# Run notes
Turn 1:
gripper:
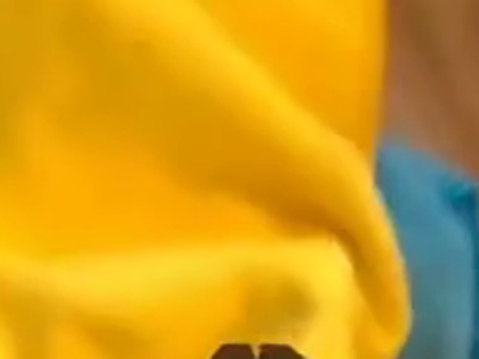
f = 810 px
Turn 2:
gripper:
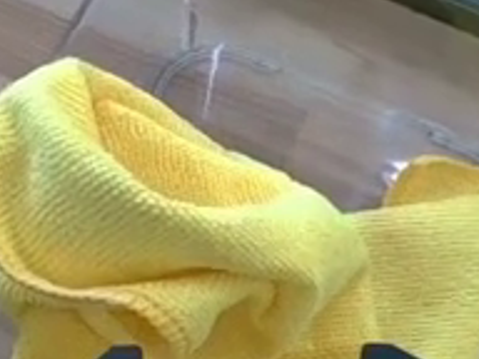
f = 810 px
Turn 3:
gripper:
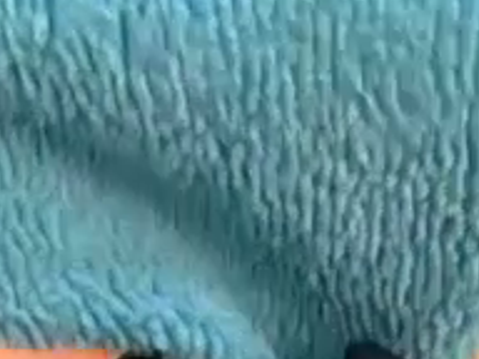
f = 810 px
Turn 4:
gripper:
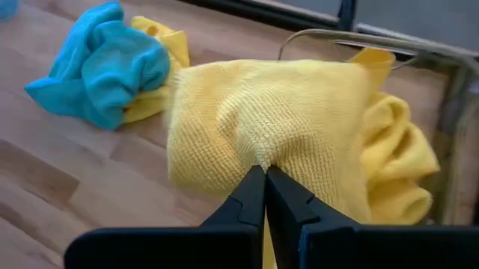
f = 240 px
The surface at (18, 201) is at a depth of 334 millimetres.
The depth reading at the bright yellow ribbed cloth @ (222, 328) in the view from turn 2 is 211 millimetres.
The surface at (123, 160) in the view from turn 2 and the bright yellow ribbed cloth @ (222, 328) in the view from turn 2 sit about 53 millimetres from each other.
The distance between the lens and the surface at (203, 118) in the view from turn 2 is 312 millimetres.
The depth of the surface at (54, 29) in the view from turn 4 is 421 millimetres.
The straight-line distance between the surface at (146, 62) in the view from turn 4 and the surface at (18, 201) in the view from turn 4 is 266 millimetres.
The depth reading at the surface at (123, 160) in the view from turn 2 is 221 millimetres.
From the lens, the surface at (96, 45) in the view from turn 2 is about 317 millimetres away.
